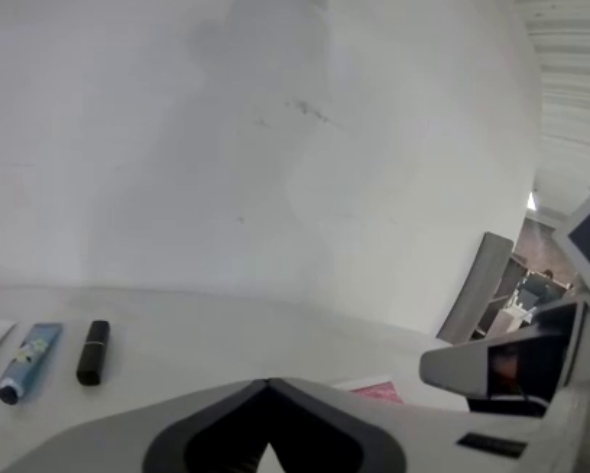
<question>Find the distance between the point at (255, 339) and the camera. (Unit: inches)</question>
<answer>10 in</answer>
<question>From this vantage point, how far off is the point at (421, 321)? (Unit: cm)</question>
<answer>71 cm</answer>
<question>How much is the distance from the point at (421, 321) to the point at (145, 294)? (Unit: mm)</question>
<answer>844 mm</answer>
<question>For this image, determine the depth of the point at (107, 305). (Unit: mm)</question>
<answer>208 mm</answer>
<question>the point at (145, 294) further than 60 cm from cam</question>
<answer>no</answer>
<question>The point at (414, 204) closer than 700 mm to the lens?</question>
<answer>yes</answer>
